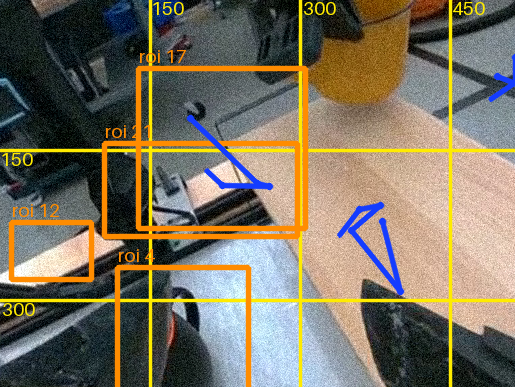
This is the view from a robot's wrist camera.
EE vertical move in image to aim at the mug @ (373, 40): up
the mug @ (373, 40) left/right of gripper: right
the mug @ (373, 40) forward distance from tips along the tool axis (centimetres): 35
